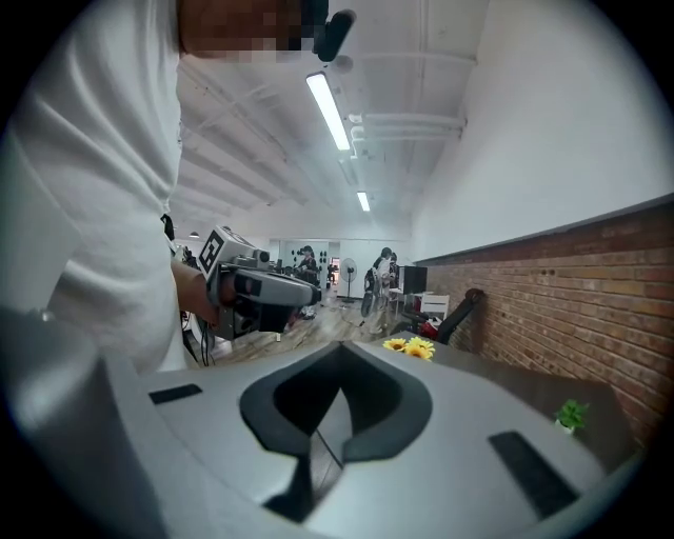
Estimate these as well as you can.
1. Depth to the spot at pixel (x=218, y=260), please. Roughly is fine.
0.2 m
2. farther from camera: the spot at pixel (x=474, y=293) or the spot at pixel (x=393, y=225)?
the spot at pixel (x=393, y=225)
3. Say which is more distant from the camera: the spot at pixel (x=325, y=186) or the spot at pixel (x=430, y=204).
the spot at pixel (x=325, y=186)
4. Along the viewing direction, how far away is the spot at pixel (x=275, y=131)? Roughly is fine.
2.2 m
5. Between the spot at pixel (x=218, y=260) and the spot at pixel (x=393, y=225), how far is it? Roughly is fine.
5.2 m
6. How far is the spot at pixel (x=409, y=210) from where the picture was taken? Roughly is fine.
4.6 m
